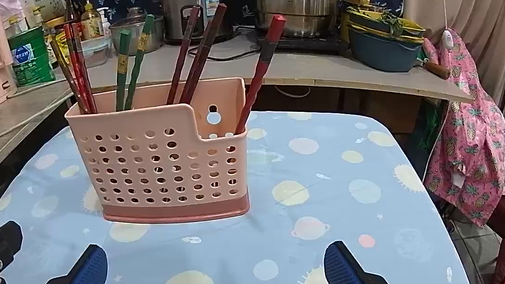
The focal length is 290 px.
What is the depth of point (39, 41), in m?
0.657
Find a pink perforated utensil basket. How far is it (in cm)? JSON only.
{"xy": [159, 162], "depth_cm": 28.8}
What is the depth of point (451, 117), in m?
0.658
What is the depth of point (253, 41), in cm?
90.5
